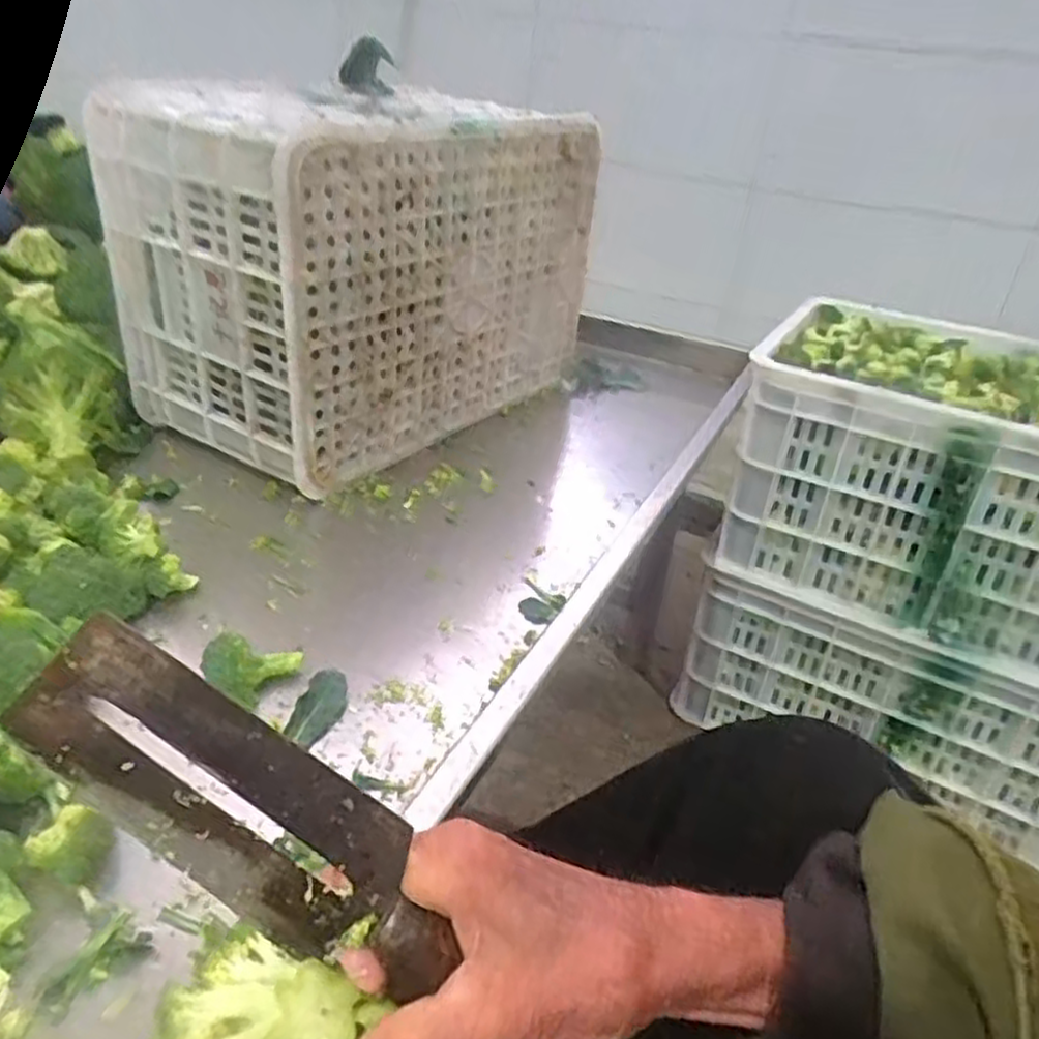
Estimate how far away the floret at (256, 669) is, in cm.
56.4
